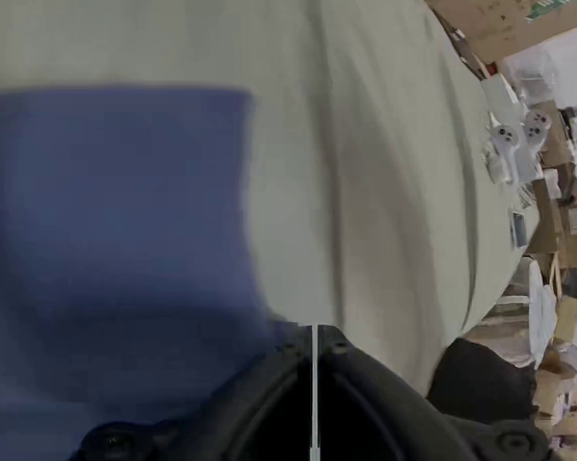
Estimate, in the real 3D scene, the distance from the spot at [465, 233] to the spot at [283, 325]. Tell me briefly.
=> 23.7 cm
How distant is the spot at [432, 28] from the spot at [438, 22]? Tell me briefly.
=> ~12.0 cm
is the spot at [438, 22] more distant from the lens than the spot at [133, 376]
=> yes
